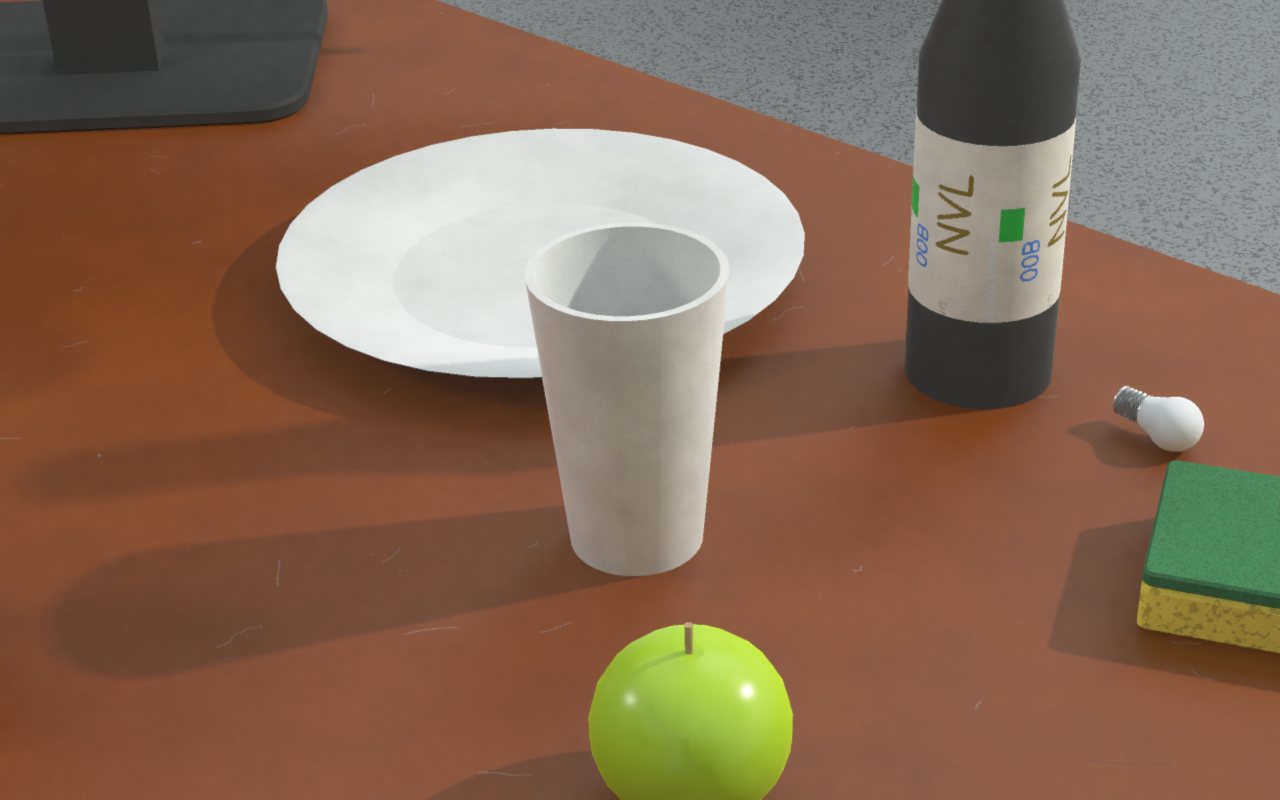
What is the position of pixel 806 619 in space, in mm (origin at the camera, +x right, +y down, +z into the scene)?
(57, 76, 707)

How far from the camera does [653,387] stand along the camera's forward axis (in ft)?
2.232

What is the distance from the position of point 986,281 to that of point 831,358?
0.090 metres

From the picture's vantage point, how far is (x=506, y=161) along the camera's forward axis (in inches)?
38.98

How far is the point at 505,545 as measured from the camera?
0.748m

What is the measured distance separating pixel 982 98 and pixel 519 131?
12.51 inches

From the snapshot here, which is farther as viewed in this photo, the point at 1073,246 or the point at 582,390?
the point at 1073,246

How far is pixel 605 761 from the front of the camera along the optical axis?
0.605 metres

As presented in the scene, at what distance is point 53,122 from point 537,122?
0.251 m

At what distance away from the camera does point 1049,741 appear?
65.1cm

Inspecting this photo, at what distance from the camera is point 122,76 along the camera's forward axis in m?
1.103

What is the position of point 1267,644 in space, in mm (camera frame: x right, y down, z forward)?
(209, 81, 681)

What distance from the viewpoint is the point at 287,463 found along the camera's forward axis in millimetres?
798

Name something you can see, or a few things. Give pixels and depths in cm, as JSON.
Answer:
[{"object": "cup", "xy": [631, 386], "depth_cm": 67.9}]

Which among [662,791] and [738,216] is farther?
[738,216]

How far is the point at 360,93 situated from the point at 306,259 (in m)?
0.219

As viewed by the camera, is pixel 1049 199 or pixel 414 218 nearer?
pixel 1049 199

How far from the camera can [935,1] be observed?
10.344ft
